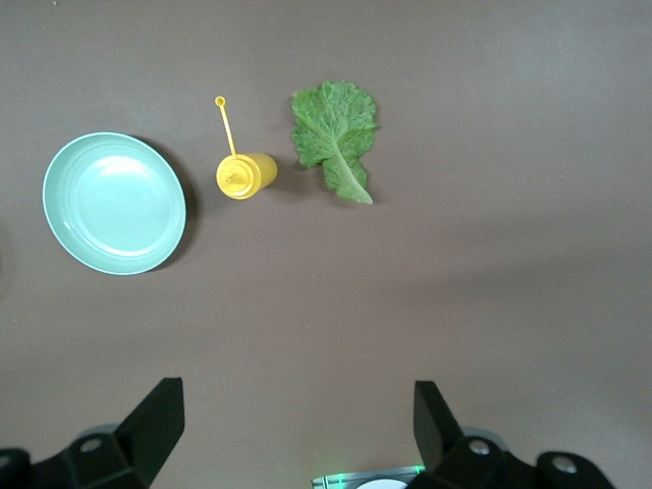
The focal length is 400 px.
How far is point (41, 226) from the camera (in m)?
0.576
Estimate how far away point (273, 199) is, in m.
0.562
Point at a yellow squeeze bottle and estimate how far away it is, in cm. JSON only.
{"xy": [246, 173], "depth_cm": 40.5}
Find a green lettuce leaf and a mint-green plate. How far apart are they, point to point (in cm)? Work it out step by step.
Green lettuce leaf: pixel (336, 126), depth ≈ 51.9 cm
Mint-green plate: pixel (114, 203), depth ≈ 56.1 cm
Offset in the image plane ≈ 33.1 cm
Depth offset = 56.1 − 51.9 = 4.2 cm
Straight-line distance = √(offset in the image plane² + depth offset²) = √(33.1² + 4.2²) = 33.4 cm
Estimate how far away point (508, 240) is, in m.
0.572
